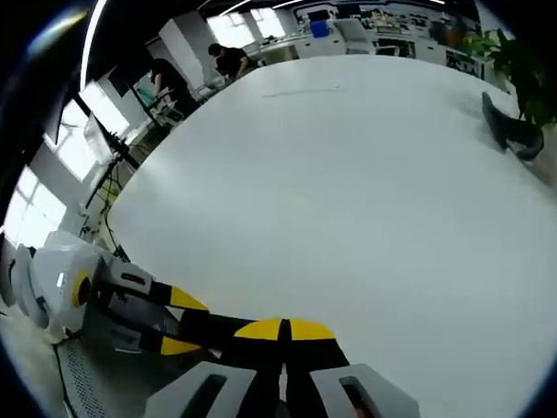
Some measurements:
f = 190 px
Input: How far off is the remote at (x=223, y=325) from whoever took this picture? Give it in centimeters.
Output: The camera is 16.6 centimeters from the remote at (x=223, y=325).
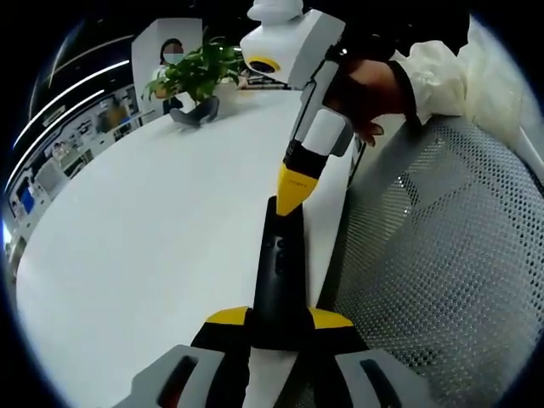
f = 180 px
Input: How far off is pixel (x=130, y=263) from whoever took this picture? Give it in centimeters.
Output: The camera is 14.7 centimeters from pixel (x=130, y=263).
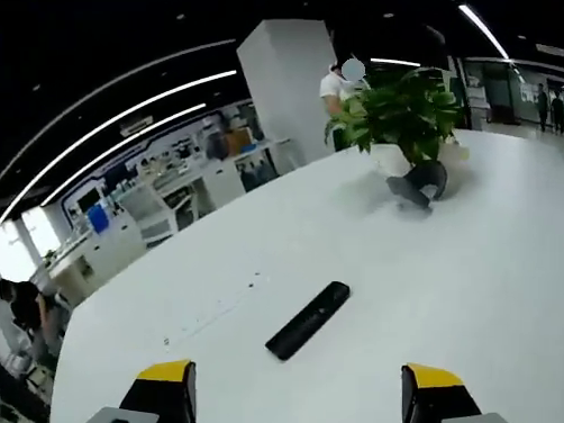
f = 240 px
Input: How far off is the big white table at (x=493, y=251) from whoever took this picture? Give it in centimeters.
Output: The camera is 28.4 centimeters from the big white table at (x=493, y=251).
